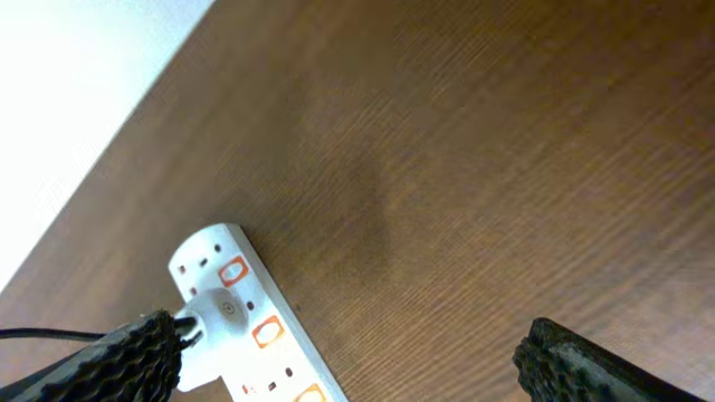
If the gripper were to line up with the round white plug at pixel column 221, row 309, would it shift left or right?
The lateral correction needed for the round white plug at pixel column 221, row 309 is to the left.
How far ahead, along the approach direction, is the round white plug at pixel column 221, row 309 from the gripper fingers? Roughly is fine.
Measured along the approach axis, the fingertips are short of the round white plug at pixel column 221, row 309 by 12cm.
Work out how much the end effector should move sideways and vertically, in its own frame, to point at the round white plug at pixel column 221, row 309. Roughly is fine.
The in-plane displacement from the gripper axis to the round white plug at pixel column 221, row 309 amounts to 9cm left and 10cm down.
